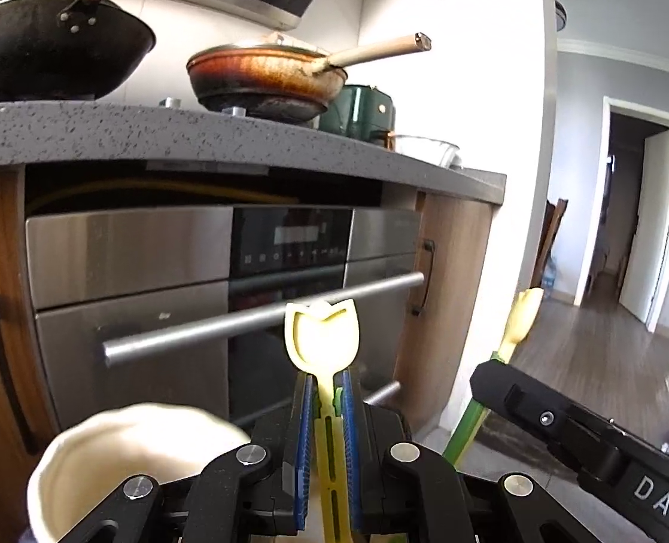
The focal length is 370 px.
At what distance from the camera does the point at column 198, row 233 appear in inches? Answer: About 13.0 inches.
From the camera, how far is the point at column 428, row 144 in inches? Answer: About 35.2 inches.
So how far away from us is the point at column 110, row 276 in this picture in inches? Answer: About 10.7 inches.
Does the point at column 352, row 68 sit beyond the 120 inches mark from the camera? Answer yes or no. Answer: No.
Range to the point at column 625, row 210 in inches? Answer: About 129.9 inches.
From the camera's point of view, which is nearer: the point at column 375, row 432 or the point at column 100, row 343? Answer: The point at column 375, row 432.
